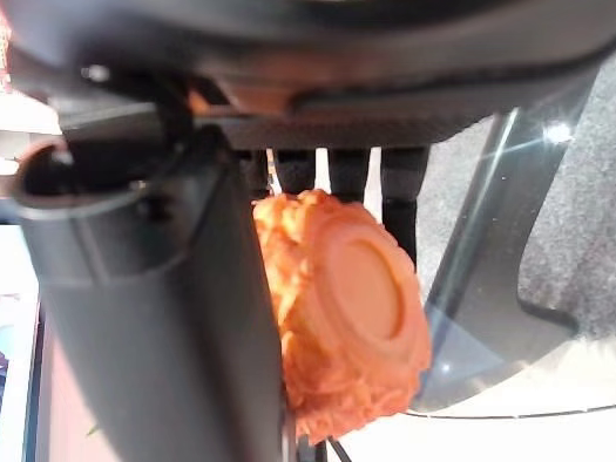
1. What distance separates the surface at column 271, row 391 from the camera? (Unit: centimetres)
Depth: 7.3 cm.
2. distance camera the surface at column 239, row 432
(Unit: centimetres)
Maybe 6.4 cm.
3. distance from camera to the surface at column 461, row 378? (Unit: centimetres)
About 37.6 cm.
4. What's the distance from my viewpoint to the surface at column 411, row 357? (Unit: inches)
Maybe 4.8 in.
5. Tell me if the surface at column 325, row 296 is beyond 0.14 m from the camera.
No.
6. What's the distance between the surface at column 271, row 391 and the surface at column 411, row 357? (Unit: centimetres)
They're about 6.5 cm apart.
